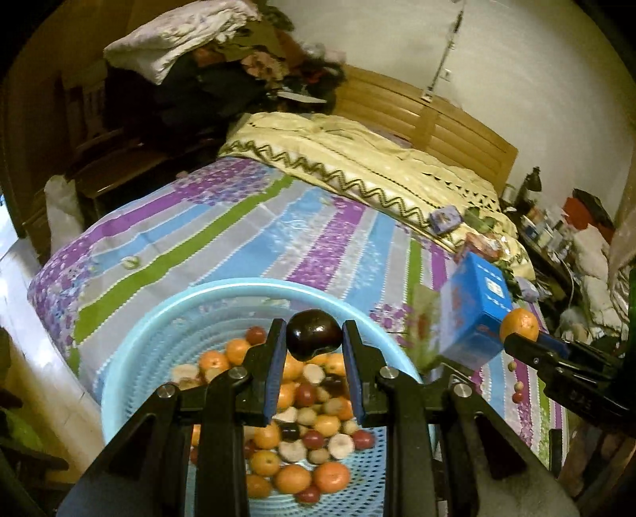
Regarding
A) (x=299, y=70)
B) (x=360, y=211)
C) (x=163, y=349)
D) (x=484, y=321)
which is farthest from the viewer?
(x=299, y=70)

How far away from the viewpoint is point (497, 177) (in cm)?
138.5

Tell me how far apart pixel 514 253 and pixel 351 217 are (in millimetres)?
720

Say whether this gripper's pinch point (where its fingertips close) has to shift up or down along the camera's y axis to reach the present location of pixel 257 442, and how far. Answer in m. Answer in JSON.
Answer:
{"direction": "down", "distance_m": 0.173}

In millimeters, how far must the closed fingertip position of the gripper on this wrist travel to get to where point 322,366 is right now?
217

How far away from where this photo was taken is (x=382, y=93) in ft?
4.606

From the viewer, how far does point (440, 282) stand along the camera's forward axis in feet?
2.032

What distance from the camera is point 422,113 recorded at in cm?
138.0

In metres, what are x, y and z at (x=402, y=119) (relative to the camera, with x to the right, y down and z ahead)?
(0.608, -1.041, 1.452)

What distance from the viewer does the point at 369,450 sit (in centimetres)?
24.9

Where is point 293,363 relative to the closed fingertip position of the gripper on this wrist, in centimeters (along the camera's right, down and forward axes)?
(-3.1, 9.0, 16.3)

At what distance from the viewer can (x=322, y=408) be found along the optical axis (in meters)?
0.277

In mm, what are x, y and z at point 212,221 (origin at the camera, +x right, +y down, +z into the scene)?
(-244, -102, 525)

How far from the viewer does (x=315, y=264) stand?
52.9cm

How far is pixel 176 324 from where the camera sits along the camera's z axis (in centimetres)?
25.3

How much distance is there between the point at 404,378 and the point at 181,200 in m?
0.663

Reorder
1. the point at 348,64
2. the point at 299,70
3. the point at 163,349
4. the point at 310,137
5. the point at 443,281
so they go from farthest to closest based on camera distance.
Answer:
the point at 348,64, the point at 299,70, the point at 310,137, the point at 443,281, the point at 163,349

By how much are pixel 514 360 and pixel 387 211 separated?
2.061ft

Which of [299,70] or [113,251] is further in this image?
[299,70]

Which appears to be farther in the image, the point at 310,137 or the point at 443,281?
the point at 310,137

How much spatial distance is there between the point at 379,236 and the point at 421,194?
1.385 ft

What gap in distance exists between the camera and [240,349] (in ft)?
1.013

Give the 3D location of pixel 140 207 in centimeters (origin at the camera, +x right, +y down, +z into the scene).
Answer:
(-45.6, -14.9, 49.8)

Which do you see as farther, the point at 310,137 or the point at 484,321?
the point at 310,137

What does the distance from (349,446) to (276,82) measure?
1.619 metres

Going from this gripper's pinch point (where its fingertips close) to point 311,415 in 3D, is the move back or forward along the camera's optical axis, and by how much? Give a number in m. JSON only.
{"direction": "forward", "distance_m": 0.137}

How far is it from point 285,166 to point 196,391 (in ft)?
2.850
